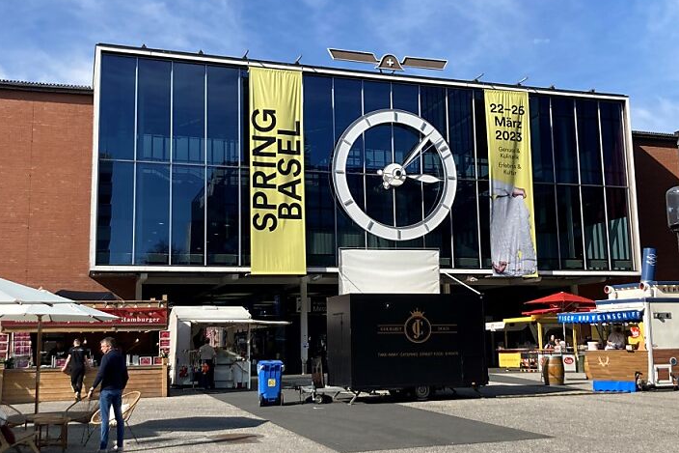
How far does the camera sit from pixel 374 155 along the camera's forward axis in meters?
34.4

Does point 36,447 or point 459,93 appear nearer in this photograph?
point 36,447

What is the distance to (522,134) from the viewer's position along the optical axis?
3627 cm

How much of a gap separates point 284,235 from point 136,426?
18535 millimetres

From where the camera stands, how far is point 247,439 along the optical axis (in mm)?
12214

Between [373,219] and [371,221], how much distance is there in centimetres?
16

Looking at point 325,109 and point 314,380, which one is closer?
point 314,380

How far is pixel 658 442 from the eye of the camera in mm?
10926

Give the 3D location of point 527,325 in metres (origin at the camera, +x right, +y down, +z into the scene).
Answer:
(9.20, 4.87, 36.77)

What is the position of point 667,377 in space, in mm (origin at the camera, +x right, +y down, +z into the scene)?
(9285, 4252, 21043)

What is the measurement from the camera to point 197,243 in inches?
1255

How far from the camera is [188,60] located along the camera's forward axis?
33.0 metres

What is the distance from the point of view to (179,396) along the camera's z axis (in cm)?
2262

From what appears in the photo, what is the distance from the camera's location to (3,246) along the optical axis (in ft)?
108

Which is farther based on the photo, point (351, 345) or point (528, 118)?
point (528, 118)

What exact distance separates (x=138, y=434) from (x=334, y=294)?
2721cm

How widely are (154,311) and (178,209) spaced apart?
893 centimetres

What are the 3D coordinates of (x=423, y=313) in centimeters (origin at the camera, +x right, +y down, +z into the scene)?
(217, 223, 1934)

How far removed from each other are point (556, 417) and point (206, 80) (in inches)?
919

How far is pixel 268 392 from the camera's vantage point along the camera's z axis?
60.1ft

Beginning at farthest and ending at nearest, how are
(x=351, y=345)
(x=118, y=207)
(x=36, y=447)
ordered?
(x=118, y=207)
(x=351, y=345)
(x=36, y=447)

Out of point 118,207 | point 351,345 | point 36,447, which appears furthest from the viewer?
point 118,207

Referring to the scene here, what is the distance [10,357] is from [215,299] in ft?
57.7
